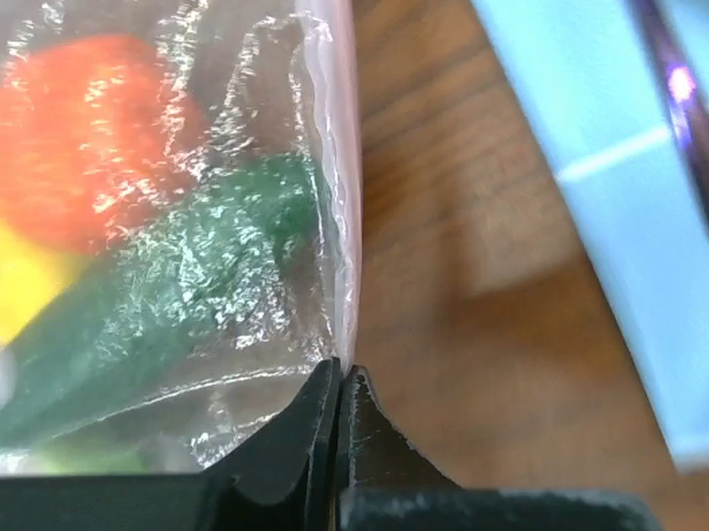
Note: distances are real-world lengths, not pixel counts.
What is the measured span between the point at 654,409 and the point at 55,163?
206 mm

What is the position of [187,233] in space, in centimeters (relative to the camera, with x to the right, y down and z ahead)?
(-5.2, -1.0, 16.7)

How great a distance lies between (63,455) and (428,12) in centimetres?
18.8

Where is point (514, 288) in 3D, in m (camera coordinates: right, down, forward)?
(0.050, 0.007, 0.163)

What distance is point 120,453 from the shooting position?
0.179 metres

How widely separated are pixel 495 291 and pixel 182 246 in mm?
100

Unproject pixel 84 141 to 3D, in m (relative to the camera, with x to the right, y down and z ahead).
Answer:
(-0.091, -0.042, 0.181)

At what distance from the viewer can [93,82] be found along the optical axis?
7.28 inches

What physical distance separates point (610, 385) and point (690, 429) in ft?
0.077

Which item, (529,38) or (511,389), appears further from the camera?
(511,389)

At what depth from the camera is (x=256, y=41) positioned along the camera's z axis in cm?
18.2

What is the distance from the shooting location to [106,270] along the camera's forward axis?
17.2cm

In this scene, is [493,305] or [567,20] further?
[493,305]

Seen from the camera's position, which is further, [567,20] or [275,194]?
[275,194]

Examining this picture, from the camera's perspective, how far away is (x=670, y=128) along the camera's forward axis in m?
0.133

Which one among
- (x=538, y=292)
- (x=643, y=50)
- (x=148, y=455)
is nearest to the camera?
(x=643, y=50)

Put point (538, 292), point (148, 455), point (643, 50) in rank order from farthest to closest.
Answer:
point (148, 455)
point (538, 292)
point (643, 50)

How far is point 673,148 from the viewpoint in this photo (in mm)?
133

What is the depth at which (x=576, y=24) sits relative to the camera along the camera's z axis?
0.139 meters

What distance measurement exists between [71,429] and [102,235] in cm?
6.6

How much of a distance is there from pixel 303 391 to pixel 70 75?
146mm

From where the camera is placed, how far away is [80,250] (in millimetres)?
178

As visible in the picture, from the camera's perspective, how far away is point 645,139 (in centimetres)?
13.6
